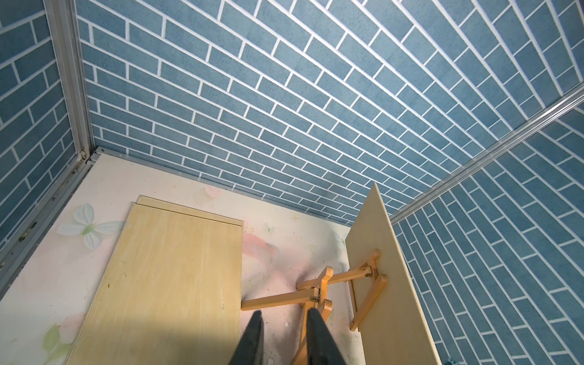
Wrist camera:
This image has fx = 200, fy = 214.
> Please tell me the depth of the wooden strip at pixel x=303, y=295 as seen from the camera. (Unit: metres)
0.434 meters.
> What lateral offset do the fingertips have to make up to be aligned with the wooden strip at pixel x=303, y=295 (metres)?
0.038 meters to the right.
